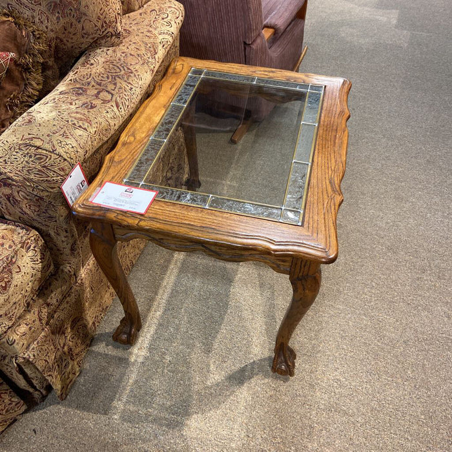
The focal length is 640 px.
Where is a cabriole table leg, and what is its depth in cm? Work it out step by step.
Location: (117, 280)
Edges: (97, 222), (133, 342)
Span in the image = sqrt((133 - 97)^2 + (342 - 222)^2) = 125 px
Real span ≈ 30.9 cm
Distance from the camera = focal length * real span / span in the image = 640 * 30.9 / 125 = 158.2 cm
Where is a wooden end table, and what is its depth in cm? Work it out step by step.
Location: (230, 192)
Edges: (96, 259), (347, 109)
Span in the image = sqrt((347 - 96)^2 + (259 - 109)^2) = 292 px
Real span ≈ 68.8 cm
Distance from the camera = focal length * real span / span in the image = 640 * 68.8 / 292 = 150.8 cm
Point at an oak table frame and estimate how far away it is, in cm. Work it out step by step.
Location: (227, 225)
Edges: (90, 233), (341, 192)
Span in the image = sqrt((341 - 90)^2 + (233 - 192)^2) = 254 px
Real span ≈ 56.6 cm
Distance from the camera = focal length * real span / span in the image = 640 * 56.6 / 254 = 142.6 cm
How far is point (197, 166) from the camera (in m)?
1.51
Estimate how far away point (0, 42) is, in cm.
160.2
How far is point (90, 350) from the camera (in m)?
1.76
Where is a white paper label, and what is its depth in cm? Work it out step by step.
Location: (124, 197)
Edges: (95, 195), (153, 200)
Span in the image = sqrt((153 - 95)^2 + (200 - 195)^2) = 58 px
Real span ≈ 12.9 cm
Distance from the camera = focal length * real span / span in the image = 640 * 12.9 / 58 = 142.3 cm
